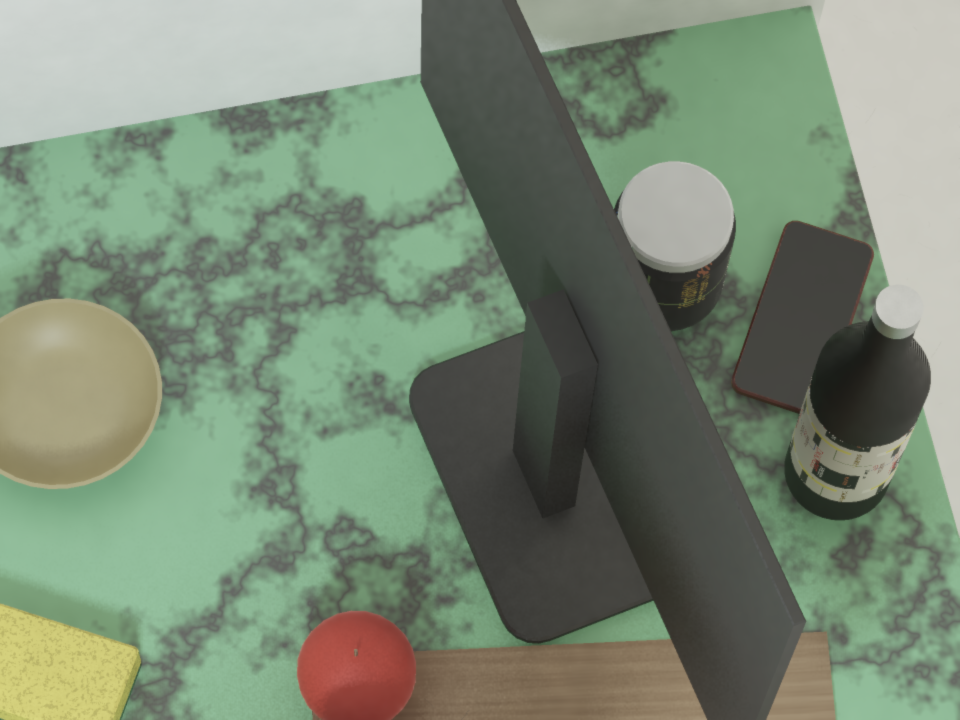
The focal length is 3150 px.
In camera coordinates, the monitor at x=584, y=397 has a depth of 2.02m.
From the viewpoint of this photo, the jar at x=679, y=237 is 2.18m away.
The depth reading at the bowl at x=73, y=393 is 2.25m.
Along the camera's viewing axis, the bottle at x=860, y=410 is 2.05m out.
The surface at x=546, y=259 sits 2.01m from the camera.
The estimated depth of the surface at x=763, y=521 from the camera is 2.23m.
